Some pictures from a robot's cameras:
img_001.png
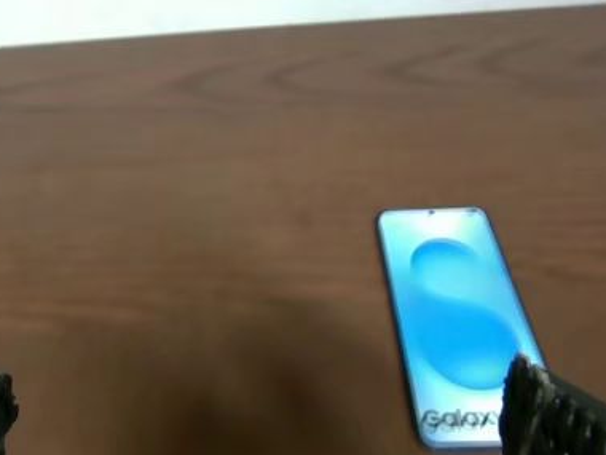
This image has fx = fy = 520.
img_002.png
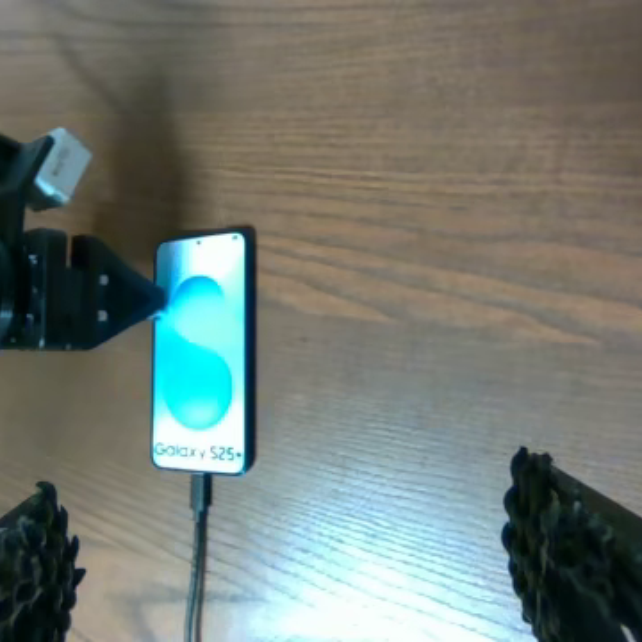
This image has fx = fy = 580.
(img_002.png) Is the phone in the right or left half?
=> left
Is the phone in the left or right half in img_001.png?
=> right
